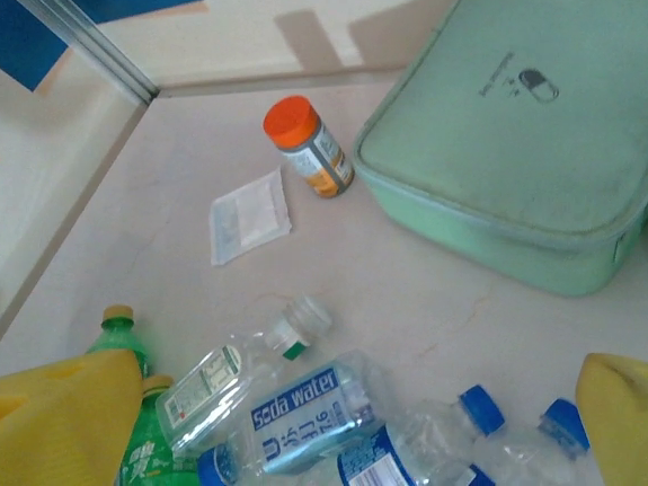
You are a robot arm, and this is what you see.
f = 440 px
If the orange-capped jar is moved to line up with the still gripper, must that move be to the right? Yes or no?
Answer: Yes
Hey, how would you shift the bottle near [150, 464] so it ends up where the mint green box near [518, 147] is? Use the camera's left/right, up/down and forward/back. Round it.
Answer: 28cm to the right / 25cm up / 3cm back
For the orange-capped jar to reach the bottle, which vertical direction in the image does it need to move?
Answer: Down
